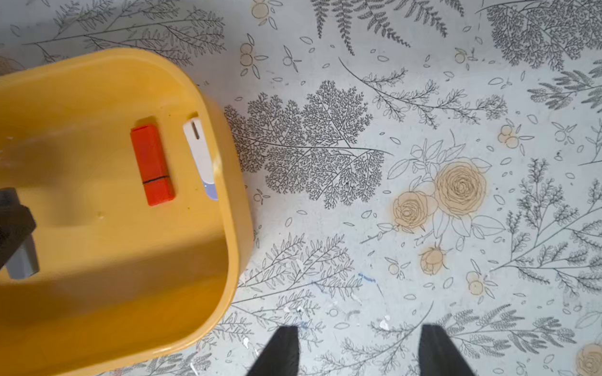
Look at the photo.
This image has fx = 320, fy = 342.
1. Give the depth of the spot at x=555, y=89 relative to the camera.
~21.0 centimetres
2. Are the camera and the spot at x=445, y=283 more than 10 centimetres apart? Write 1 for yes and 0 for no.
1
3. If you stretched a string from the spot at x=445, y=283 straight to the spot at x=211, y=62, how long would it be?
~23.9 centimetres
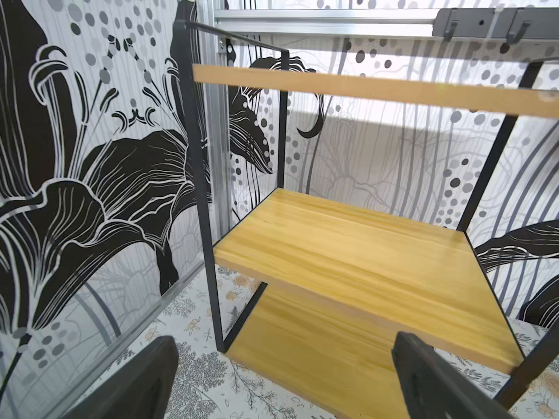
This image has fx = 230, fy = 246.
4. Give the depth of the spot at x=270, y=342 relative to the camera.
~35.2 centimetres
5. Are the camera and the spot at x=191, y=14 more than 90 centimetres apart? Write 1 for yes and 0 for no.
0
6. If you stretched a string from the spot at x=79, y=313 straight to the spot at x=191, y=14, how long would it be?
~45.9 centimetres
